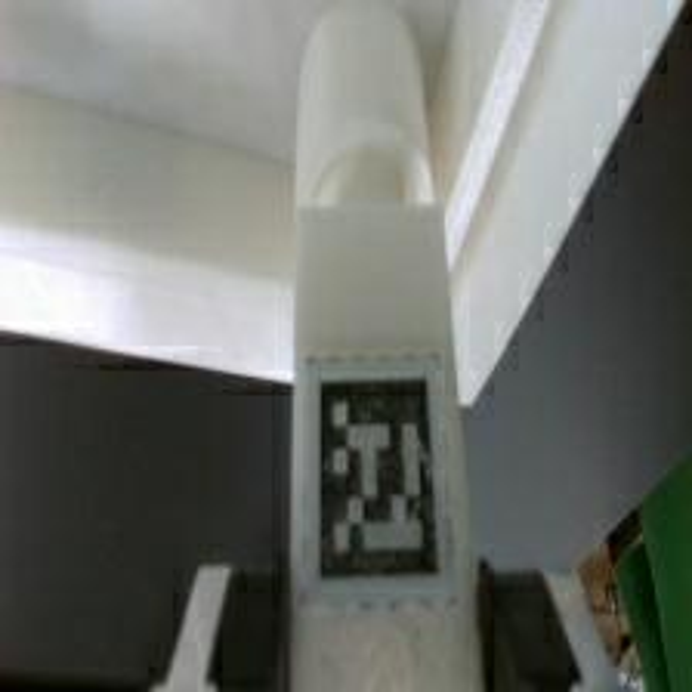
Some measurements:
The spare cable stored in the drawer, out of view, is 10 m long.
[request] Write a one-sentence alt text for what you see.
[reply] A pale bar with a black-and-white square-patterned marker stands in front of white panels and a dark grey background, with a bit of green at the lower right.
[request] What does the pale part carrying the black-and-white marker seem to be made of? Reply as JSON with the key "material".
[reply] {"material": "plastic"}
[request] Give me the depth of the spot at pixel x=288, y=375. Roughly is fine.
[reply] About 15 cm
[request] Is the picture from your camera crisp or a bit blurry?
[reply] It is a bit blurry, with soft edges and some blocky compression marks.
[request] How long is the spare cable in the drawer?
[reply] The spare cable is 10 m long.
